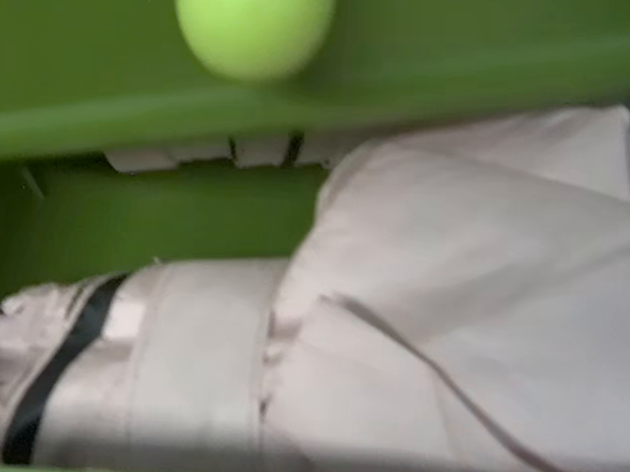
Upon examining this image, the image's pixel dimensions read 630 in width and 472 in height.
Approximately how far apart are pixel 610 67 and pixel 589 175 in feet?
0.063

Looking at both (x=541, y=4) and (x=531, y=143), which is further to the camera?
(x=531, y=143)

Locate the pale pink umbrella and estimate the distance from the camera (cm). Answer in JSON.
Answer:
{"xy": [432, 350], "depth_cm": 11.6}

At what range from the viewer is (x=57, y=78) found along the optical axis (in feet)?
0.375

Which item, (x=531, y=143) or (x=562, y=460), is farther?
(x=531, y=143)

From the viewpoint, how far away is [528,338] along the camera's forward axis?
4.59 inches

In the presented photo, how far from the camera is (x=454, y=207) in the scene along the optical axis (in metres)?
0.127

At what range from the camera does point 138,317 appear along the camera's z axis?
0.132m

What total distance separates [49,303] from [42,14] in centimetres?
6.5

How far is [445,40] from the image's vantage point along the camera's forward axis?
117mm

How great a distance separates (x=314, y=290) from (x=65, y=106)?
5.7cm

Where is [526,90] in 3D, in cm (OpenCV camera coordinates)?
(3.2, -2.2, 12.3)

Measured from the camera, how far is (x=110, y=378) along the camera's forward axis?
126mm

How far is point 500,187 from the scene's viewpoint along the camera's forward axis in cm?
12.8

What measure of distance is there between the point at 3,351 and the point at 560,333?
10.7 cm

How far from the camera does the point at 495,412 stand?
0.112 m

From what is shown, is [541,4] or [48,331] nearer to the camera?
[541,4]

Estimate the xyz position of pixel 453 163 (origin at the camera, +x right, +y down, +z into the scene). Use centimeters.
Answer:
(2.3, -1.2, 13.4)
